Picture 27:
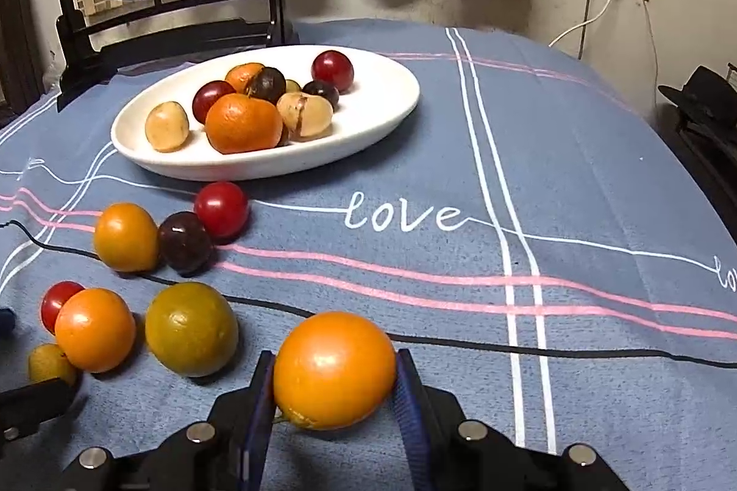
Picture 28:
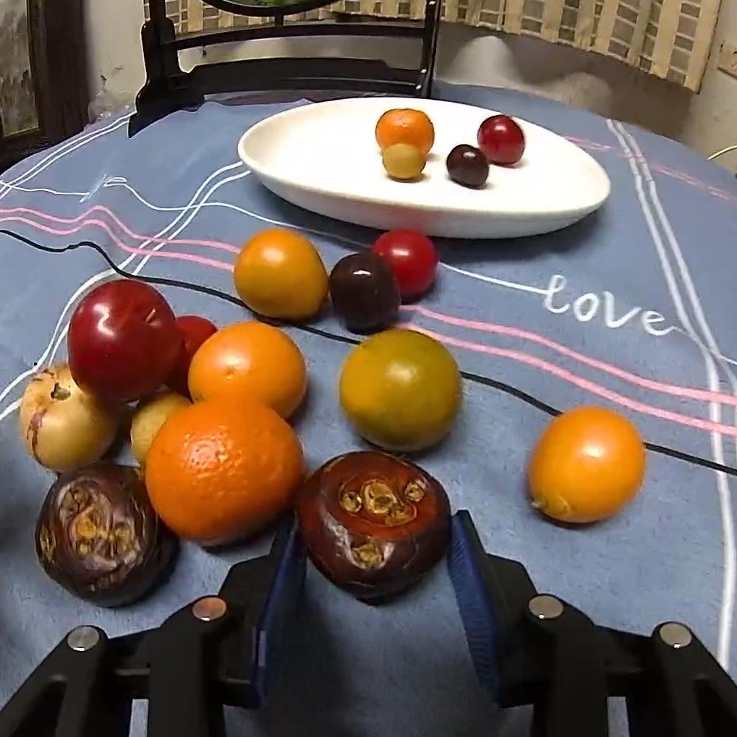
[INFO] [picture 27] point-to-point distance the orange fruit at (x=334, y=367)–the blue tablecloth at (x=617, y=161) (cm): 28
